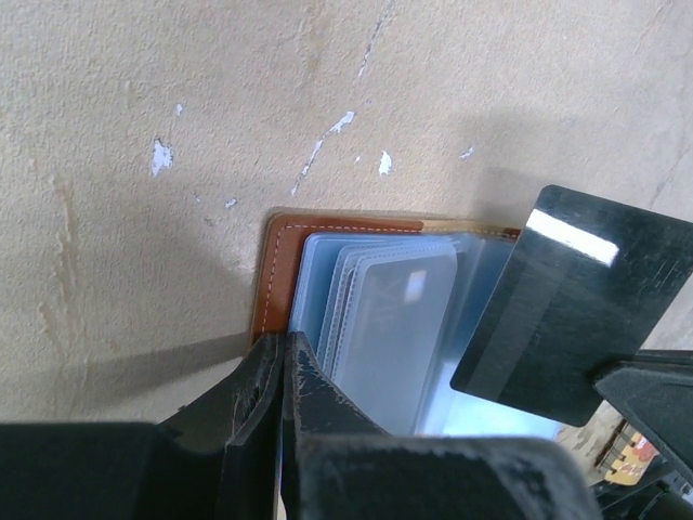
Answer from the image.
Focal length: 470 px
Check whether the distance from the camera to the surface at (387, 79) is below 6.6 cm.

nope

How much further from the lens than the surface at (306, 449) is the surface at (603, 272) (cm)? A rough figure will do.

13 cm

Looking at this photo, would you say the surface at (545, 85) is nearer to the camera than the surface at (338, 130)?

nope

Of the two, the surface at (305, 64) and the surface at (21, 260), which one is farther back?

the surface at (305, 64)

